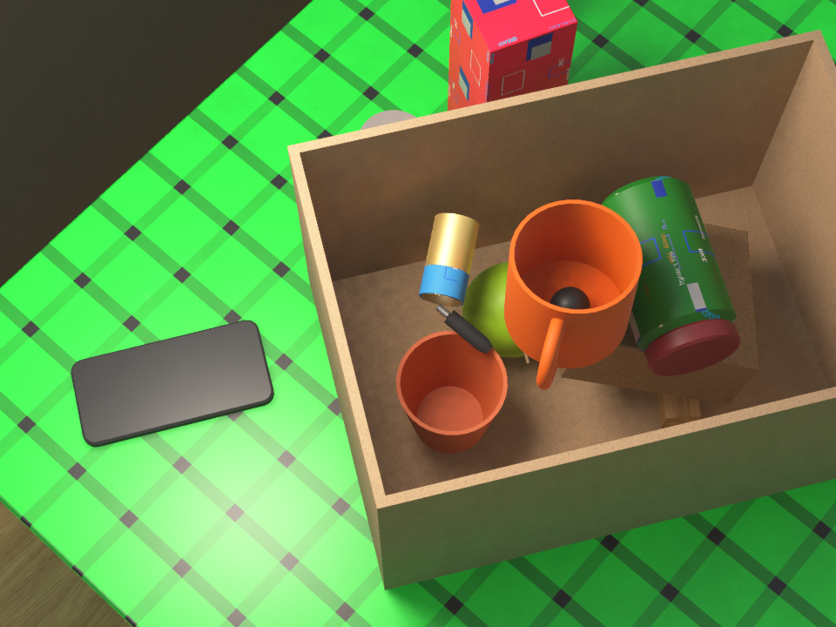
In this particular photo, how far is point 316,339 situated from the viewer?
3.990 feet

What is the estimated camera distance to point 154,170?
127.6cm

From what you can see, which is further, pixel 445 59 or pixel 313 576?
pixel 445 59

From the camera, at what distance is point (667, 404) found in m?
1.16

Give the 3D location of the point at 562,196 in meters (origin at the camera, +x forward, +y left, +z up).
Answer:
(1.195, -0.113, 0.091)

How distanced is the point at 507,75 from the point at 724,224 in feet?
0.81

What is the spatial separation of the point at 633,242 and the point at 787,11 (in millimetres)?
432

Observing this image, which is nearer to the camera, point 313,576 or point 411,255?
point 313,576

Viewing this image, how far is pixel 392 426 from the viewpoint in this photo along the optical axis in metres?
1.18

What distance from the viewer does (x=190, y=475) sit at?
46.15 inches

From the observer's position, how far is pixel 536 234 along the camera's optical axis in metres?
1.04

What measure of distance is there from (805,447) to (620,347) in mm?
145

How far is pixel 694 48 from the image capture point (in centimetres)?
132.2

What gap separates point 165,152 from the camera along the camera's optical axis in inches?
50.48

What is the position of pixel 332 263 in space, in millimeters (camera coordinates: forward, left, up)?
(1202, 67, 39)

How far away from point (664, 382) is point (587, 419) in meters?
0.08

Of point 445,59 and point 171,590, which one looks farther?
point 445,59
